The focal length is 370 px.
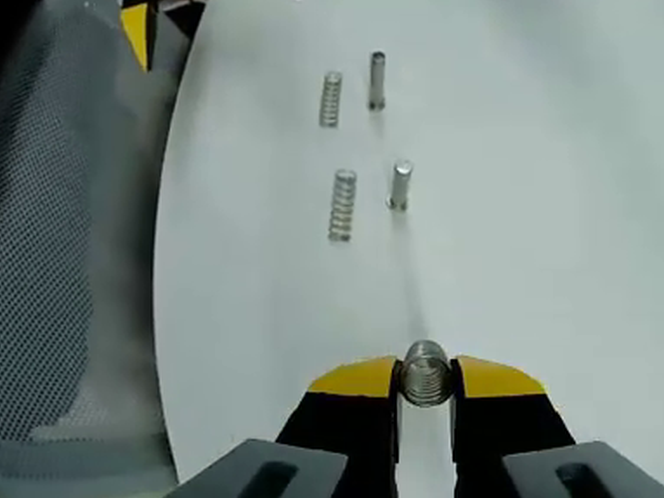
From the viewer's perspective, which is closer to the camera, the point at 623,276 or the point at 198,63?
the point at 623,276

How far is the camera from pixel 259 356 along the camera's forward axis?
0.808 ft

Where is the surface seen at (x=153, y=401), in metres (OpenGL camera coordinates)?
(-0.148, -0.123, -0.253)

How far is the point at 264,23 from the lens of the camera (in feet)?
1.14

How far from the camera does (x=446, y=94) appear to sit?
0.29 m

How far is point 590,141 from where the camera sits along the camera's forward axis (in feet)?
0.88

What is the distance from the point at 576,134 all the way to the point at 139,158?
0.42 meters

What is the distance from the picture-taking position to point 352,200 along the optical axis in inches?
10.72

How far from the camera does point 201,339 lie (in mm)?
254

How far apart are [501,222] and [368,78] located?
174 mm

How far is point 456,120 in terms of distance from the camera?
285 millimetres

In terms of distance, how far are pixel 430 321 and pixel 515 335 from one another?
0.203 feet

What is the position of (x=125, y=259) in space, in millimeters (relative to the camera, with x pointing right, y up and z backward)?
(-183, -14, -288)

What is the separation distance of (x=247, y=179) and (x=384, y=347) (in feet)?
0.54

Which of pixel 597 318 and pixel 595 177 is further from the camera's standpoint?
pixel 595 177

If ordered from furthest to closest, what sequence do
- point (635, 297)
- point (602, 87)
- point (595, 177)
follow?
point (602, 87) > point (595, 177) > point (635, 297)

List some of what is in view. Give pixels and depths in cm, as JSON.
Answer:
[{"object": "held spring", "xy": [425, 377], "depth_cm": 11.4}]

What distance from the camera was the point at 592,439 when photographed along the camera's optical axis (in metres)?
0.20
